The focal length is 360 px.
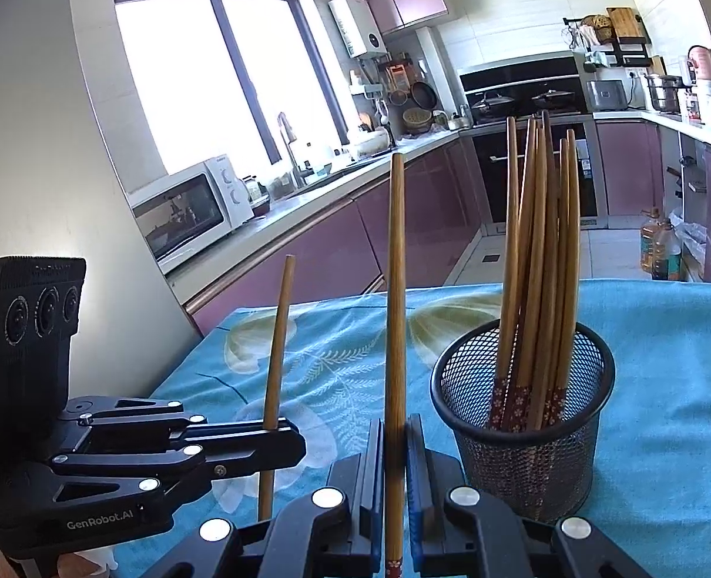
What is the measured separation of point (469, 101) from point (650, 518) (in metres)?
2.813

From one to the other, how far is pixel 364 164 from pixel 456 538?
1.946m

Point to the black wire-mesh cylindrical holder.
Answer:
(523, 438)

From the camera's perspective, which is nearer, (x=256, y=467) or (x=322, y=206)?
(x=256, y=467)

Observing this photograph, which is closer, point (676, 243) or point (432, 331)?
point (432, 331)

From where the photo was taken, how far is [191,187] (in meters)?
0.945

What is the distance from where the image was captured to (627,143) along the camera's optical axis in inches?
63.15

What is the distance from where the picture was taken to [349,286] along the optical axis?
119.6 cm

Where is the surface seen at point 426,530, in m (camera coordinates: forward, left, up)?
(0.064, -0.015, -0.052)

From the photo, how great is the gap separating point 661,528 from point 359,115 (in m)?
2.492

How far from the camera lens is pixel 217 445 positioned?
0.131 m

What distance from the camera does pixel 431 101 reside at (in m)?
2.585

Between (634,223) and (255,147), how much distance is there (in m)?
2.322

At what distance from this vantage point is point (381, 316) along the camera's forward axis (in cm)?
41.4

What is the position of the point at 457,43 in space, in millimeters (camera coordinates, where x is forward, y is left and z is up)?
(2290, -725, 1973)

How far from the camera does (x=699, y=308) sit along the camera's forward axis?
21.8 cm

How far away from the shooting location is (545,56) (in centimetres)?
191.5

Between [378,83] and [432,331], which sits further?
[378,83]
